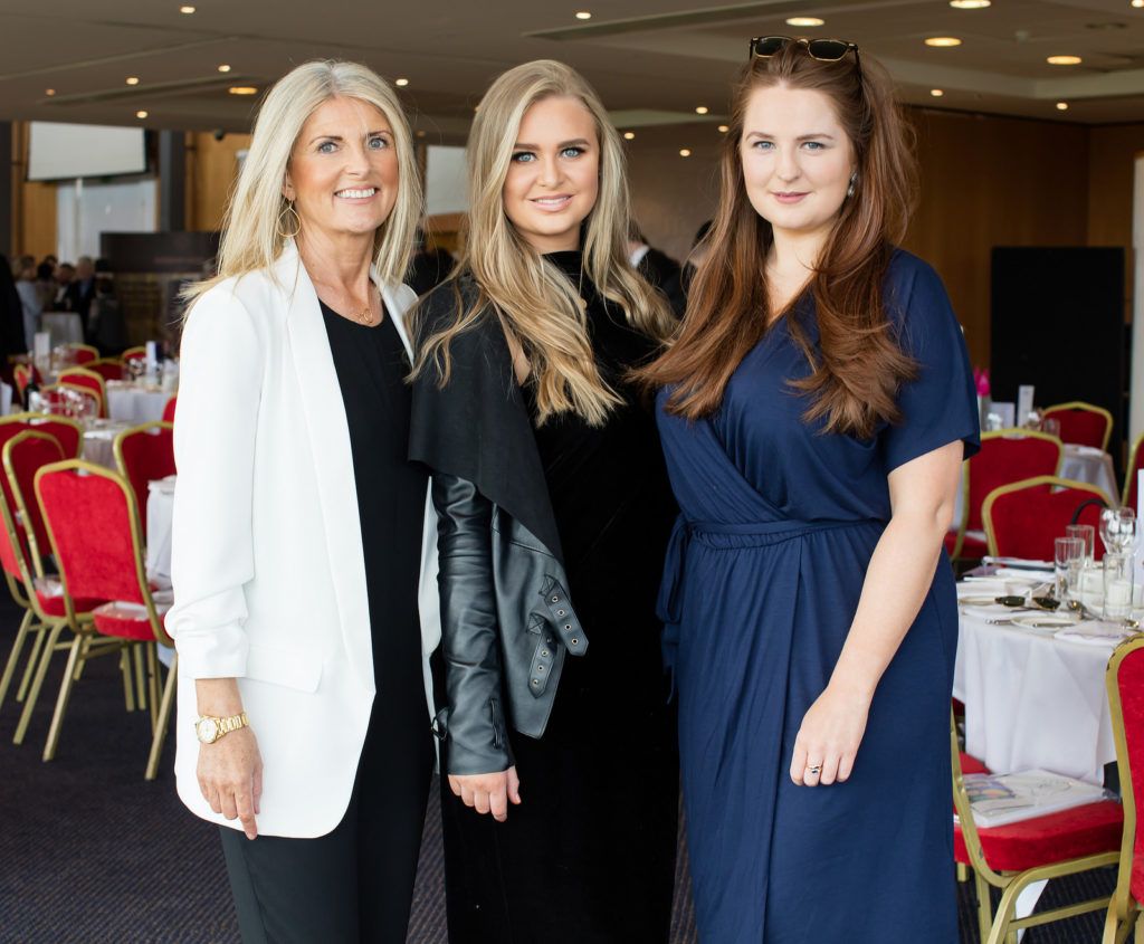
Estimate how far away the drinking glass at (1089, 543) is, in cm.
390.2
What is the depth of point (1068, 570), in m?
3.895
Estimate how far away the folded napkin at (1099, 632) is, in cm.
354.1
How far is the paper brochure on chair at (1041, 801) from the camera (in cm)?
332.0
